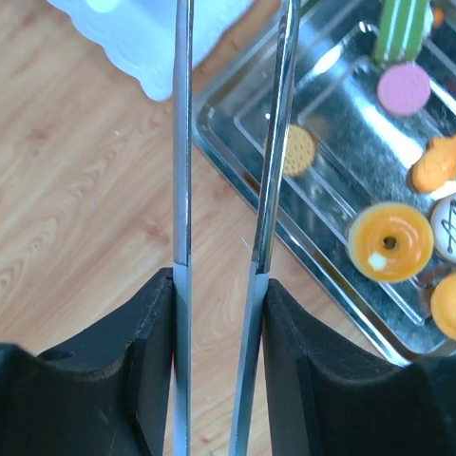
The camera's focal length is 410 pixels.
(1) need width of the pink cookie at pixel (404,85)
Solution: 46 mm
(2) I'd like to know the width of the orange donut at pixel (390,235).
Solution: 69 mm
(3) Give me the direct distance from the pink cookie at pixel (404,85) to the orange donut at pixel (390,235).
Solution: 137 mm
